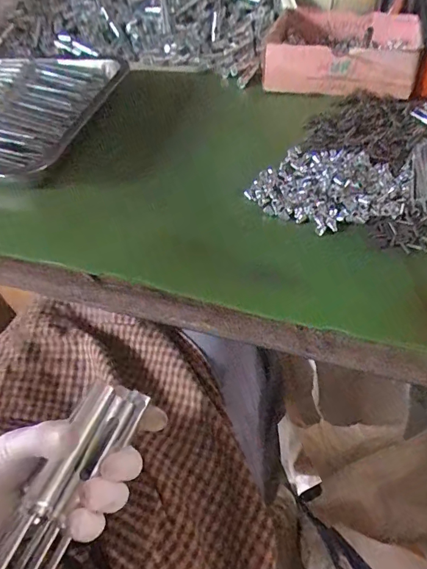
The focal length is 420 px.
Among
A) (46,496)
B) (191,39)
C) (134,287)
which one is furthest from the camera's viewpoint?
(191,39)

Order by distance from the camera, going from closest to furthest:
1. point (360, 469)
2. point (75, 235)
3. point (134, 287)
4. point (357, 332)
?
point (357, 332)
point (134, 287)
point (360, 469)
point (75, 235)

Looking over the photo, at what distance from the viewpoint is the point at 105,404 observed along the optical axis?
28.8 cm

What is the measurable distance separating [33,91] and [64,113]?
1.52 inches

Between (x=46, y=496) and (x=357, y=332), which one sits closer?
(x=46, y=496)

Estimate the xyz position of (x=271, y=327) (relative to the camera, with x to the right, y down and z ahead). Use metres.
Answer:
(0.044, 0.033, 0.314)

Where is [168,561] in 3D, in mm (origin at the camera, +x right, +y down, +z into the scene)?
(-32, 198, 295)

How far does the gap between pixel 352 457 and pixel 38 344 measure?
1.194ft

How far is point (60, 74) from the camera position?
21.29 inches

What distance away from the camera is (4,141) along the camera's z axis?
1.433 feet

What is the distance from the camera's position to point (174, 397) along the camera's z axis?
40.1 centimetres

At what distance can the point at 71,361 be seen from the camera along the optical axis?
0.45 m

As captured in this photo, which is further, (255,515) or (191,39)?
(191,39)

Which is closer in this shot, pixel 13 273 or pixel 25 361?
pixel 13 273

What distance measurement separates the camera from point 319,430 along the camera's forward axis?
16.68 inches

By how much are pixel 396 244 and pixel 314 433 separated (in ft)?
0.68

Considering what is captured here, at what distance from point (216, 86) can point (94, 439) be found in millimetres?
457

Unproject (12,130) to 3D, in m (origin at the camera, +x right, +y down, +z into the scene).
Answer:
(-0.213, -0.163, 0.454)

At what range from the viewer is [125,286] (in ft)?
1.11

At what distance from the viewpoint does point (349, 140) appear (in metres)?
0.44

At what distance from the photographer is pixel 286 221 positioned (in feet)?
1.25

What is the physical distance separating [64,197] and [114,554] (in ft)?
1.10

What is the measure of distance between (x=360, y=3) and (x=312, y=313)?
0.51 metres
